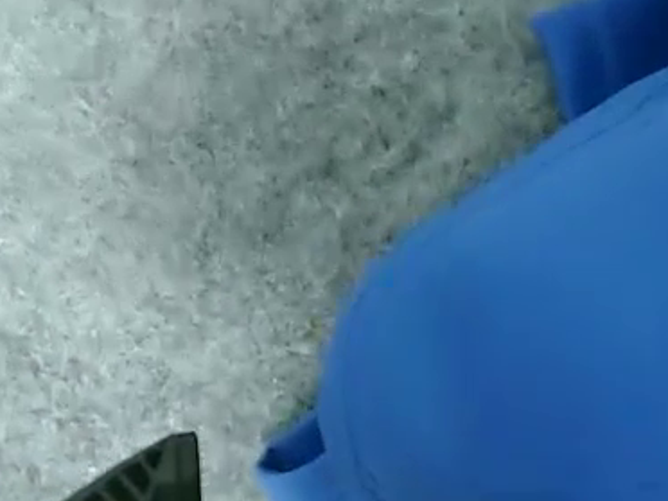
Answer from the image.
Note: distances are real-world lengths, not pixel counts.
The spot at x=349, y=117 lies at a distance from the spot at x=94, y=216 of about 6.8 centimetres.
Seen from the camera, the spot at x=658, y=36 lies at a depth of 19.2 centimetres.
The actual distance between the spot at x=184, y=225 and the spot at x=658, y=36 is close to 11.5 centimetres.
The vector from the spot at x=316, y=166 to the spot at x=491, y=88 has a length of 4.5 centimetres.
